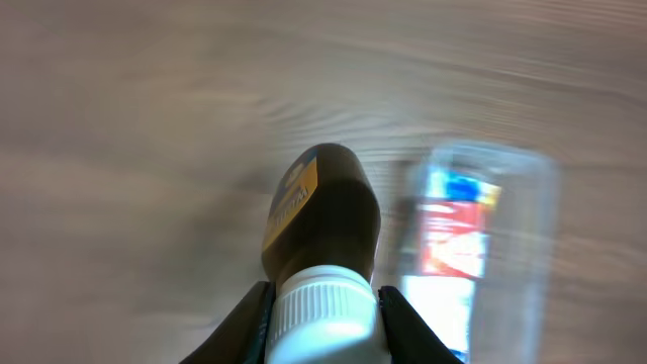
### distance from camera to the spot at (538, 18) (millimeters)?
458 mm

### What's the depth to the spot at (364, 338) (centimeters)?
7.2 cm

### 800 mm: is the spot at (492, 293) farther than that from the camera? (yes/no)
No

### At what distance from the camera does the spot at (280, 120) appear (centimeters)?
41.8 cm

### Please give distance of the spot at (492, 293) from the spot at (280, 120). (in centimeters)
37.0 cm

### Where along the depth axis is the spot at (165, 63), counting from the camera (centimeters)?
40.3 cm

